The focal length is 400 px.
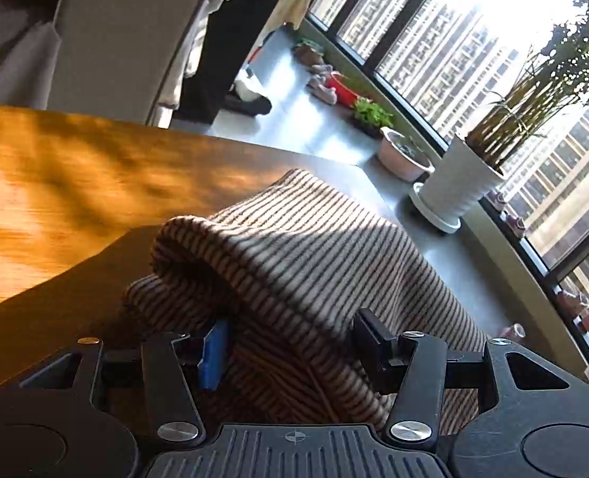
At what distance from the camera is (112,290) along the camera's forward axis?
198mm

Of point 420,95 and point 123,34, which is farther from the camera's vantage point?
point 420,95

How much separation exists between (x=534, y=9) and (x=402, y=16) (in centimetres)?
105.4

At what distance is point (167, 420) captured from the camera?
0.224 feet

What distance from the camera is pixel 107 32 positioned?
1.753ft

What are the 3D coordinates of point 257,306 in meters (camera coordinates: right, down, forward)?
(-0.013, 0.023, 0.132)

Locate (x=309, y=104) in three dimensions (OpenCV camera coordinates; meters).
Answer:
(0.084, -0.765, 2.171)

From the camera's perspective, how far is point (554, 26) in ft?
4.413

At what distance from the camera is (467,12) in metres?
2.085

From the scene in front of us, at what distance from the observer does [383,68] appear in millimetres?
2702

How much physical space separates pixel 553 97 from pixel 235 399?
1846 mm

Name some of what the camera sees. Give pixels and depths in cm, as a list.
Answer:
- striped sweater (309, 274): 14.5 cm
- table (2, 200): 18.8 cm

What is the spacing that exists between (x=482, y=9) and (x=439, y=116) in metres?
0.796

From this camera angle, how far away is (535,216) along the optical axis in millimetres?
1796

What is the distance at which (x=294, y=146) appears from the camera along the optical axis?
1.693 m

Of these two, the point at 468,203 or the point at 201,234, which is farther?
the point at 468,203

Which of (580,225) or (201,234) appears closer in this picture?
(201,234)

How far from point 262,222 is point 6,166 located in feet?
0.603
